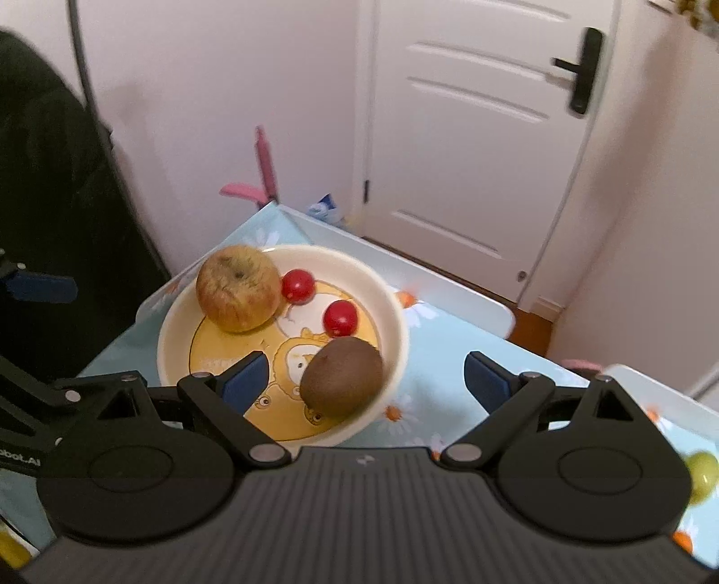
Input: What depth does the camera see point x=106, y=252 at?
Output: ~440mm
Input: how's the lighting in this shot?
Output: fairly bright, soft indoor light
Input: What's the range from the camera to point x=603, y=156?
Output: ~789mm
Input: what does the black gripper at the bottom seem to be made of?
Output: mostly black plastic
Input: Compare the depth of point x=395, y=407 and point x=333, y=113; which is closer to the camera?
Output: point x=395, y=407
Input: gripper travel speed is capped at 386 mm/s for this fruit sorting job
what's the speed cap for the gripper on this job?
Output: the gripper speed is capped at 386 mm/s.
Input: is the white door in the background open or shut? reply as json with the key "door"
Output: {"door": "shut"}
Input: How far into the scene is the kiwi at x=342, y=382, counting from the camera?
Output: ~217mm
